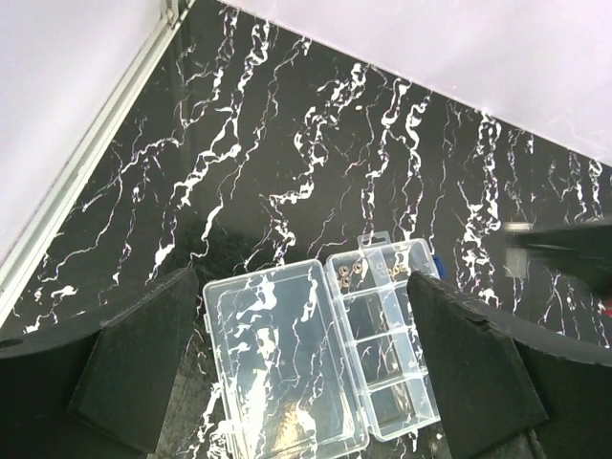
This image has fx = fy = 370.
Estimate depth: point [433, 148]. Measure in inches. 22in
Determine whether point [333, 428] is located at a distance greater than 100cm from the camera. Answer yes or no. no
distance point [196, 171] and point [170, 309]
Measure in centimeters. 37cm
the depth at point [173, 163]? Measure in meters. 0.46m
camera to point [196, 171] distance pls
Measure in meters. 0.46m
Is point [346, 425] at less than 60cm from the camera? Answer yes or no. yes
